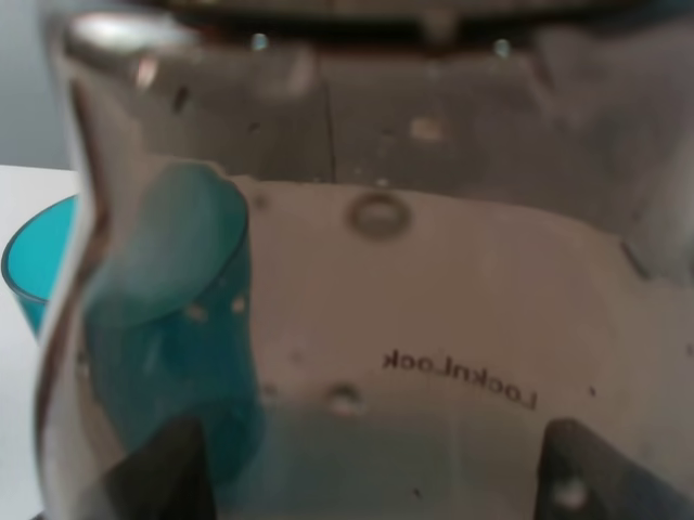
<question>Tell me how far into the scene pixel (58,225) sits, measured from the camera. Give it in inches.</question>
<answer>8.8 inches</answer>
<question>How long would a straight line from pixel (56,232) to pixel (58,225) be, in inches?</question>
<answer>0.1 inches</answer>
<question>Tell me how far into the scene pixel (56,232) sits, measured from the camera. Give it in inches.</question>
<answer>8.8 inches</answer>
